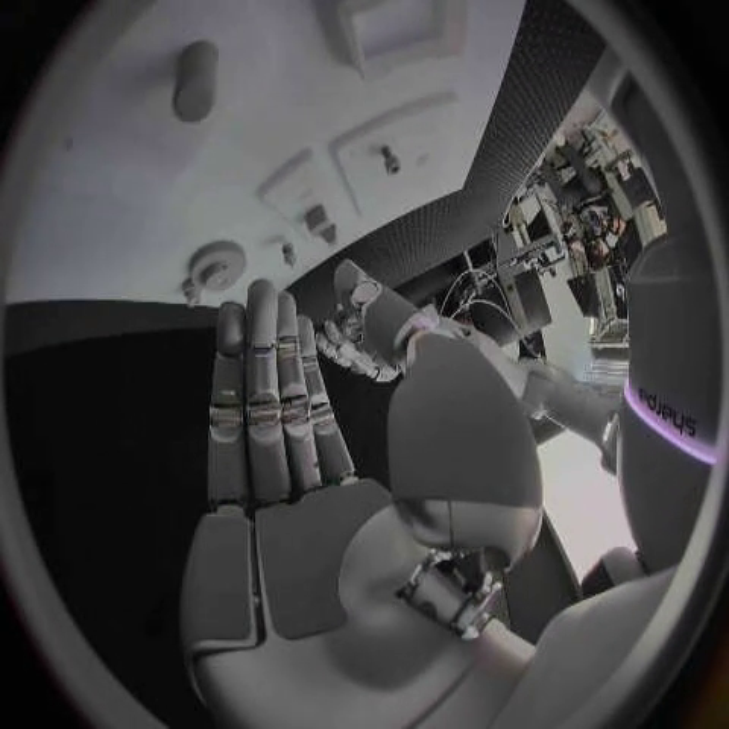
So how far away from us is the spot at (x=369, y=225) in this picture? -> 26.0 centimetres
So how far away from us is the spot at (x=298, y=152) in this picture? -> 11.4 centimetres
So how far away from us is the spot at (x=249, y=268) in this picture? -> 21.6 centimetres
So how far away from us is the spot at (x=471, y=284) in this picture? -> 107.8 centimetres
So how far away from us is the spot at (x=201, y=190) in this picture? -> 9.6 centimetres
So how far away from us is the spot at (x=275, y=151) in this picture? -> 10.5 centimetres
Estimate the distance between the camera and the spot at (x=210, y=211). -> 11.7 centimetres
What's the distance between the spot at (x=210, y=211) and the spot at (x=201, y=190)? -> 2.2 centimetres
